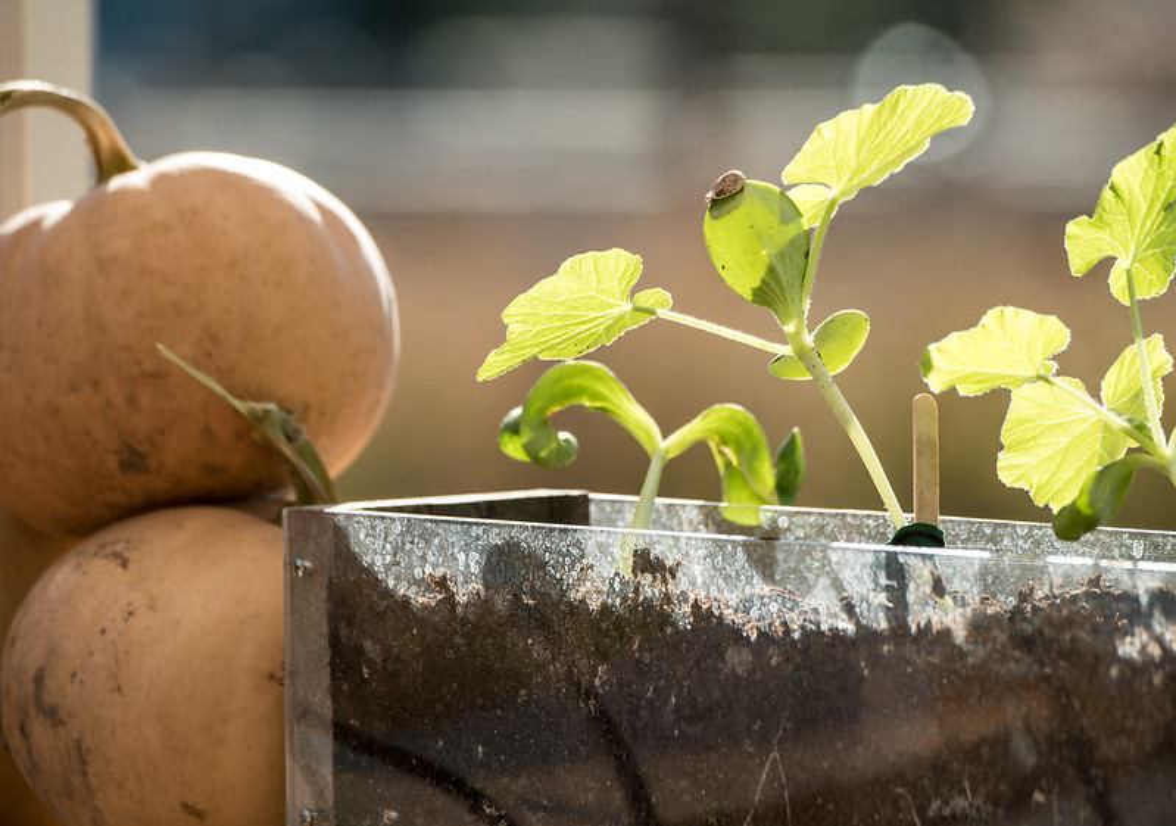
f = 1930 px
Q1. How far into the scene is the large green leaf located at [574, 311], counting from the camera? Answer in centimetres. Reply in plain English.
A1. From the lens, the large green leaf located at [574, 311] is about 73.8 centimeters away.

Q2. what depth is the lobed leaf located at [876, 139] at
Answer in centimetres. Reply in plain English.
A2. The distance from the camera to the lobed leaf located at [876, 139] is 70.1 centimeters.

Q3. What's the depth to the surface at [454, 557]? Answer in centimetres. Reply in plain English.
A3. The depth at the surface at [454, 557] is 72.2 centimeters.

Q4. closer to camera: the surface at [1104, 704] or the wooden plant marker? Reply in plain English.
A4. Comparing how far the surface at [1104, 704] and the wooden plant marker are from the camera, the nearer is the surface at [1104, 704].

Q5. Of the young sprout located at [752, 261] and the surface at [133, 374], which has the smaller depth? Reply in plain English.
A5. For the young sprout located at [752, 261] versus the surface at [133, 374], closer to the camera is the young sprout located at [752, 261].

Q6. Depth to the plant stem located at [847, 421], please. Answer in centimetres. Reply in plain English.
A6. Along the camera's viewing axis, the plant stem located at [847, 421] is 72.3 centimeters out.

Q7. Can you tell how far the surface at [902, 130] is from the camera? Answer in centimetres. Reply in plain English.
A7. The surface at [902, 130] lies at roughly 69.5 centimeters from the camera.

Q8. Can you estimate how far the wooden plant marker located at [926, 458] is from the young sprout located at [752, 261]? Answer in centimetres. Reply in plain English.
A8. In the real scene, the young sprout located at [752, 261] and the wooden plant marker located at [926, 458] are separated by 10.2 centimeters, point to point.

